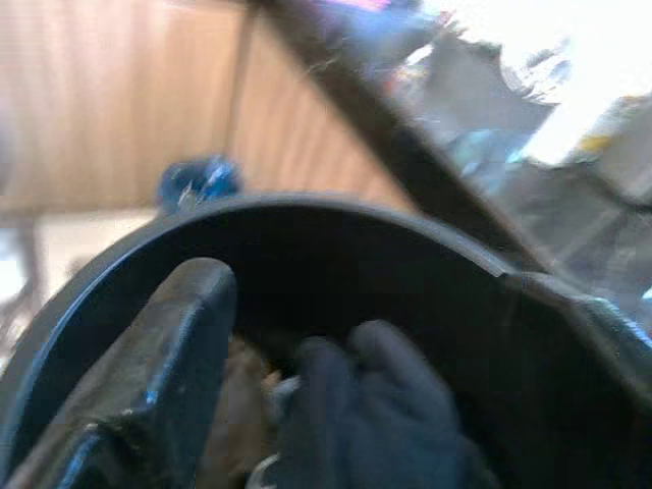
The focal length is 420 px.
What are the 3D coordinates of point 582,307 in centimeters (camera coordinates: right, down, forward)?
(4.5, 1.1, 7.4)

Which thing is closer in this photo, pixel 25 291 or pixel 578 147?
pixel 578 147

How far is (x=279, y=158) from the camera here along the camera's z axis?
35.98 inches

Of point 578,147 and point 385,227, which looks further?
point 578,147

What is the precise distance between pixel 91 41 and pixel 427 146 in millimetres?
676

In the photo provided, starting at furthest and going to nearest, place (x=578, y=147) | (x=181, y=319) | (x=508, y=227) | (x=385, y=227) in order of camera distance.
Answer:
(x=578, y=147) > (x=508, y=227) > (x=385, y=227) > (x=181, y=319)

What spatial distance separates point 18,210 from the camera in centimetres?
91.5

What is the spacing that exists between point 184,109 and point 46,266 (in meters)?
0.488

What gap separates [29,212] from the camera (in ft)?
3.048

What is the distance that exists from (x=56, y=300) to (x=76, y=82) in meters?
0.838

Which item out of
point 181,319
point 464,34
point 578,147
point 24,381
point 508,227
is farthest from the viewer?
point 464,34

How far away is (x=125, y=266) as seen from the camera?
7.06 inches

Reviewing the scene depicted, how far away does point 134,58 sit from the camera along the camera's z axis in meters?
0.830

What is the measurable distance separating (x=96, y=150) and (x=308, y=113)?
0.483 metres

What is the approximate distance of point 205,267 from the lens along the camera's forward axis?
0.297 ft

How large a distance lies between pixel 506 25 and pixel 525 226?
76.2 centimetres

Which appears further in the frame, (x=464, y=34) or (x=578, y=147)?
(x=464, y=34)

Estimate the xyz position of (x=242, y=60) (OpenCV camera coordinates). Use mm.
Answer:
(-196, -410, 918)

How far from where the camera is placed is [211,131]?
997 mm

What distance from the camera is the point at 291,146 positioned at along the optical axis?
0.873m

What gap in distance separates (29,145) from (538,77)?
3.415 ft

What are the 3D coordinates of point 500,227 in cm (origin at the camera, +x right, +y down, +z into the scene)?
(19.5, -2.0, 47.7)

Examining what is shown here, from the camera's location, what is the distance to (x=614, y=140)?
2.063ft
